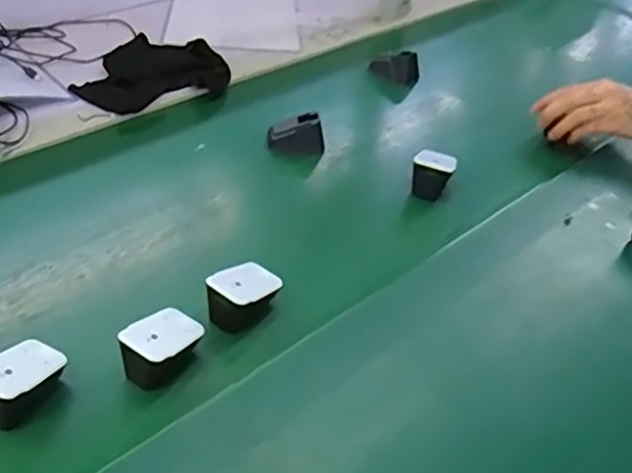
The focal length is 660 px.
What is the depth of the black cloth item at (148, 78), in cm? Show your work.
Edge pixels: (67, 88), (223, 58)
True size ≈ 21.3 cm
Size in pixels = sqrt((223 - 67)^2 + (88 - 58)^2) = 159 px
Distance = focal length * true size / size in pixels = 660 * 21.3 / 159 = 88.4 cm
